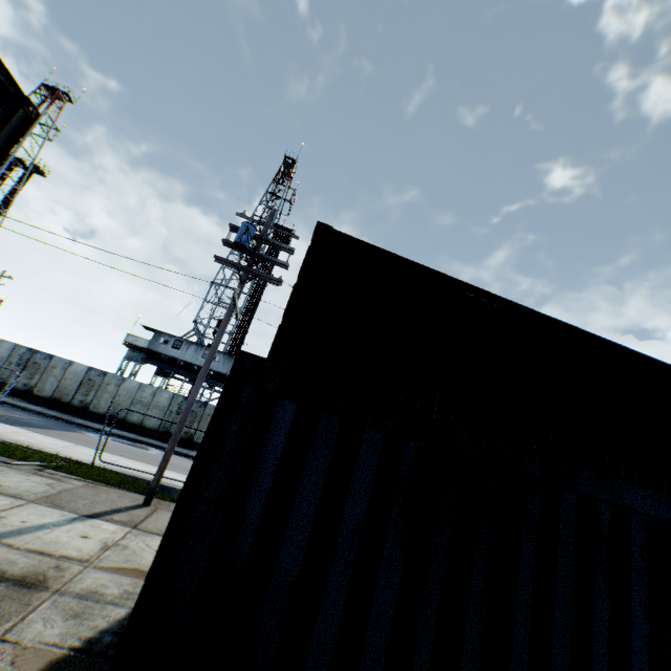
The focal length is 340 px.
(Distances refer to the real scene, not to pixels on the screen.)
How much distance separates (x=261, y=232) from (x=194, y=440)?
18.6m

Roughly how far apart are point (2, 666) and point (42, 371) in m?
26.7

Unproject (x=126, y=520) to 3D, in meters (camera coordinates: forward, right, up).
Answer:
(7.38, -4.60, -4.07)

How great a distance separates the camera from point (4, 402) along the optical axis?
1995 cm

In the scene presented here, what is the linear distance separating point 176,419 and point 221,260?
17831 millimetres

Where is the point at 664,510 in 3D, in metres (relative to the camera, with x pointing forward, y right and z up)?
(2.48, 2.43, -1.29)

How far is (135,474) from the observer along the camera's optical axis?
38.8 feet

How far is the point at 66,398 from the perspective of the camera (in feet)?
76.3

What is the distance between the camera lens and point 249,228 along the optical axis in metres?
10.7

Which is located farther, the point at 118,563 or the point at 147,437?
the point at 147,437

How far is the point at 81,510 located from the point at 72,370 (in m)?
21.2

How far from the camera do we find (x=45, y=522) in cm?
611

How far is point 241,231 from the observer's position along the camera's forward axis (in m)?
10.9

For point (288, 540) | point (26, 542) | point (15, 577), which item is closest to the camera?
point (288, 540)

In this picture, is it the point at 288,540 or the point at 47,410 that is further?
the point at 47,410

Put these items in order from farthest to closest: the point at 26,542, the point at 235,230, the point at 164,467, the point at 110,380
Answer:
the point at 110,380
the point at 235,230
the point at 164,467
the point at 26,542

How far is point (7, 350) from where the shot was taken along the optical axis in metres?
23.2

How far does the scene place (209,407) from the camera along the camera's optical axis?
82.6ft

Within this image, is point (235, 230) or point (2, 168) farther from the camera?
point (2, 168)

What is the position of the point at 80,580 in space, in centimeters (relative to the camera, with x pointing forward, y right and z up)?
(471, -358, -343)

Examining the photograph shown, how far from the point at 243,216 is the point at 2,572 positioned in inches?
413

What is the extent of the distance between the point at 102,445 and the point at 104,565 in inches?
549

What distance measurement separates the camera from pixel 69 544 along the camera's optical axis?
18.4ft
